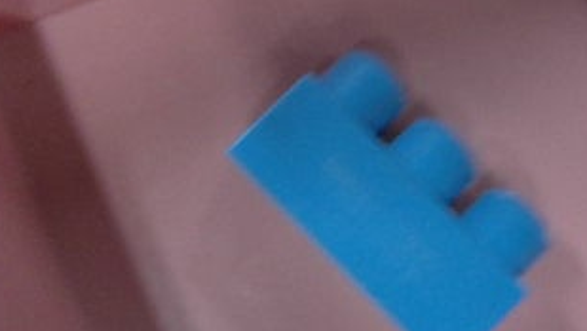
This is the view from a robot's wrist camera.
Teleop here, how wide is the block at column 373, row 198 so I can set the jaws? (Unit: m) Digits only.
=> 0.055
Give me a length estimate for the block at column 373, row 198. (Unit: m) Digits only.
=> 0.096
